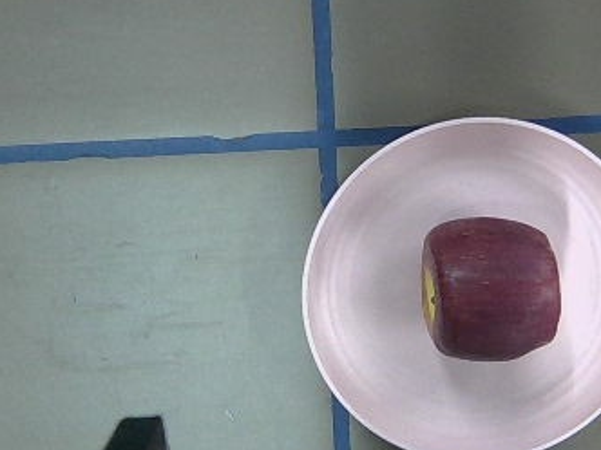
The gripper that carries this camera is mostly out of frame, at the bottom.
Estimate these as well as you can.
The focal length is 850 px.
Input: How far does the arm still need to advance before the fingertips are even with the apple located at (491, 288) in cm?
Output: 25.1 cm
Input: aim check on the apple located at (491, 288), tolerance 5 cm
Return a boolean.
Output: false
Input: The plate located at (446, 407): left or right of the hand?
Output: right
Input: Along the gripper's forward direction, how far do the fingertips have left to the plate located at (446, 407) in cm?
Output: 32.0 cm
